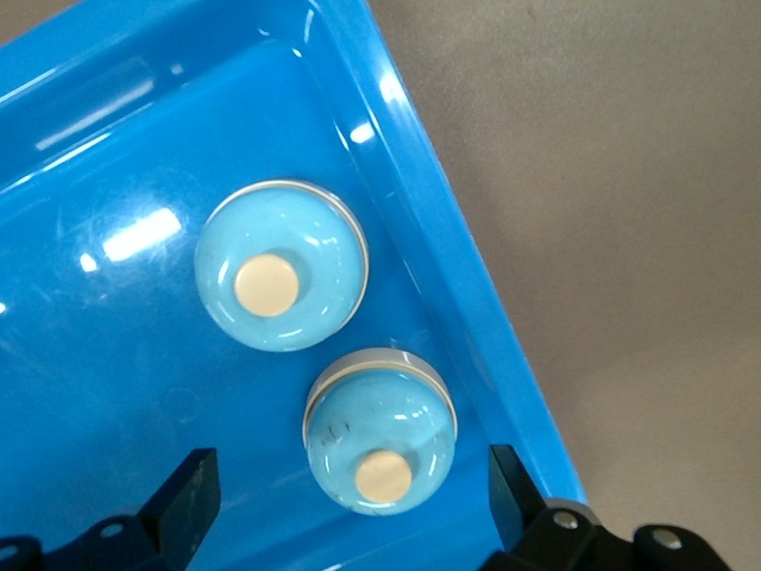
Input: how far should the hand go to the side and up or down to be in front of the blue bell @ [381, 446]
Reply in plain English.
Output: You'd go 10 millimetres to the right and 3 millimetres up.
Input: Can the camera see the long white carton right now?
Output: No.
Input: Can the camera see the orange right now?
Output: No.
